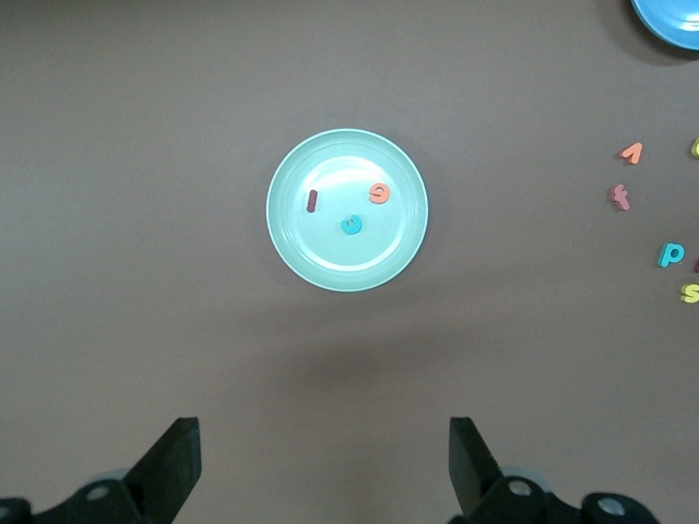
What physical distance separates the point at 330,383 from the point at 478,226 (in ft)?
0.937

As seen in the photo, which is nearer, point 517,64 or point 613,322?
point 517,64

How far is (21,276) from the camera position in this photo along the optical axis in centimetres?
55.3

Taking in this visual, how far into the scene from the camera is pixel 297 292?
0.554m

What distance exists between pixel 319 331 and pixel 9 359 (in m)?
0.424

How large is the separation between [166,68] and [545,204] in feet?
1.645

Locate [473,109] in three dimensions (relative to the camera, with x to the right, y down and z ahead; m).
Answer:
(0.149, -0.194, 0.519)

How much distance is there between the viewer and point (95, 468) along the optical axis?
1.946 feet

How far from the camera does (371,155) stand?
1.700 ft

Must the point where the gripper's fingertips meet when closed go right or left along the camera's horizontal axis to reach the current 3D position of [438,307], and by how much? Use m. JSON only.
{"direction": "right", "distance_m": 0.123}

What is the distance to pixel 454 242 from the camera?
1.784ft

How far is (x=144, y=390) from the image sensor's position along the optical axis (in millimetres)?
575

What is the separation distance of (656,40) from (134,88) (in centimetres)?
63.8

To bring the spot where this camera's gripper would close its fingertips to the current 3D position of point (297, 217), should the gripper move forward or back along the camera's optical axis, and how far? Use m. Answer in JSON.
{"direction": "forward", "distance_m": 0.367}

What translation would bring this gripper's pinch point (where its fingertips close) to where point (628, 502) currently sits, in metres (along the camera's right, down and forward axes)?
(0.072, -0.009, -0.070)

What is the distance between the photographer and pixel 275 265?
0.549 m

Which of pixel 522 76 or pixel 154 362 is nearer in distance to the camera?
pixel 522 76

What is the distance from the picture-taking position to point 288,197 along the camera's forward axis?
524 millimetres

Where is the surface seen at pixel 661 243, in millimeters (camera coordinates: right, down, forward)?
(399, -30, 542)

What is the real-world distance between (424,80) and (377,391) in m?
0.405

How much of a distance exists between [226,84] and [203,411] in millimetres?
430

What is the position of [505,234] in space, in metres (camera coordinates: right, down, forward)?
(0.195, -0.042, 0.542)

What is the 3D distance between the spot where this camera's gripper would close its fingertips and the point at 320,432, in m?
0.452

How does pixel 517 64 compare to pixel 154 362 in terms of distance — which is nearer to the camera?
pixel 517 64

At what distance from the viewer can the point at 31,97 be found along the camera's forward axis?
0.520m
